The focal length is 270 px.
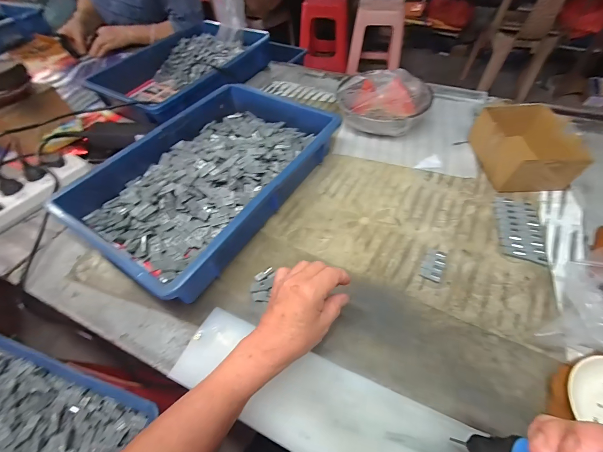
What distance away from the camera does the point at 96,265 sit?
0.457m

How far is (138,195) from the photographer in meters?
0.458

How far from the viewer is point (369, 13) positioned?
1.767 m

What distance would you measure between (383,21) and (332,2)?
43.6 cm

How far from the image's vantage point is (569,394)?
0.291 m

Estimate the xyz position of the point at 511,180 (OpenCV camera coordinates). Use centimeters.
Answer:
(37.2, -8.0, 48.2)

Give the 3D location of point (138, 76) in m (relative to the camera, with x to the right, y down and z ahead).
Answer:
(-0.467, -0.428, 0.780)

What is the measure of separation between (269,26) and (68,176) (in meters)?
2.201

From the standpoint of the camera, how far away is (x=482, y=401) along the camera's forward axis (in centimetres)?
30.1

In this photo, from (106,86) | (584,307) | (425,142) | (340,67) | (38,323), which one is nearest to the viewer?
(584,307)

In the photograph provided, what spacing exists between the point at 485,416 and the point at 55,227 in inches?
27.45

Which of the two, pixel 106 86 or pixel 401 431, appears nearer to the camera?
pixel 401 431

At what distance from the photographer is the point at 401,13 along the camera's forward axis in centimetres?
174.3

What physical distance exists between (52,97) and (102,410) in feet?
2.190

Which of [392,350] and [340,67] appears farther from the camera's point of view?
[340,67]

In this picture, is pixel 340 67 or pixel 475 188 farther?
pixel 340 67

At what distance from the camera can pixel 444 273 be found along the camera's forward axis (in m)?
0.402

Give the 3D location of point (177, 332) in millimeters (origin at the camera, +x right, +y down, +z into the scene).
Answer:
(-171, 146, 375)

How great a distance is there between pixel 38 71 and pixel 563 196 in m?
1.465

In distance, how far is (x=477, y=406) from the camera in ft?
0.977

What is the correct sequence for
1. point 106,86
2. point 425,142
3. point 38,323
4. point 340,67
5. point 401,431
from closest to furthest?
point 401,431 < point 425,142 < point 106,86 < point 38,323 < point 340,67

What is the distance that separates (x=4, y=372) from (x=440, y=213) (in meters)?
0.809

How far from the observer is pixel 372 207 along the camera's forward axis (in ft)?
1.608
